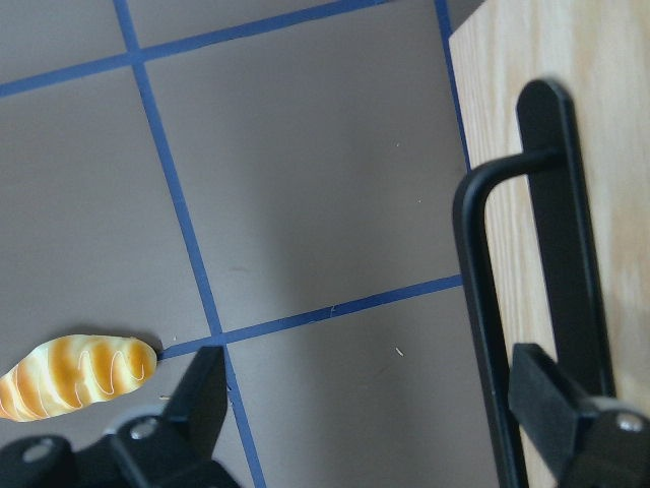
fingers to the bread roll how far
11.6in.
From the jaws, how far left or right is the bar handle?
1.4in right.
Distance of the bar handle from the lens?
6.2in.
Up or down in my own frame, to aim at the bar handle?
Up.
